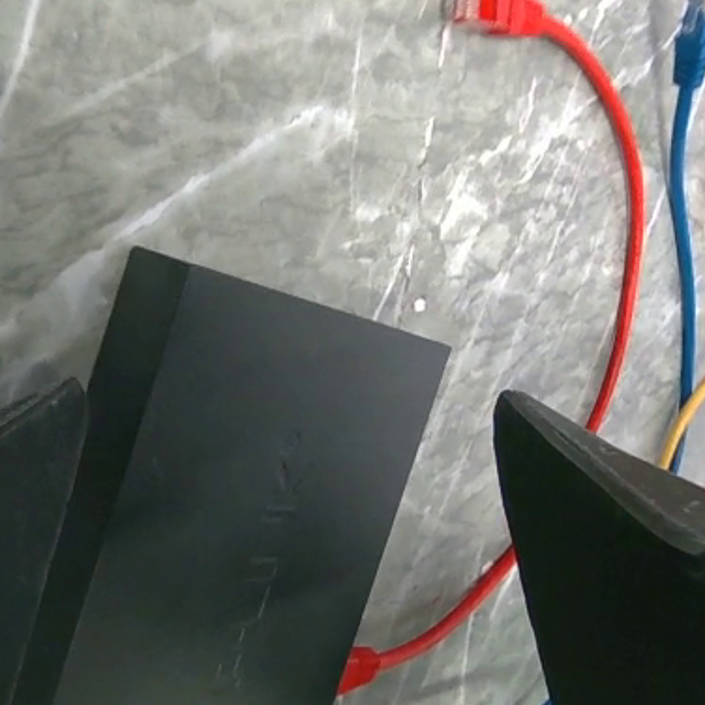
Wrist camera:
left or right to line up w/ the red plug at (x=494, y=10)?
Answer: right
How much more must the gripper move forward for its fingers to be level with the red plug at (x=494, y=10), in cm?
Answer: approx. 13.5 centimeters
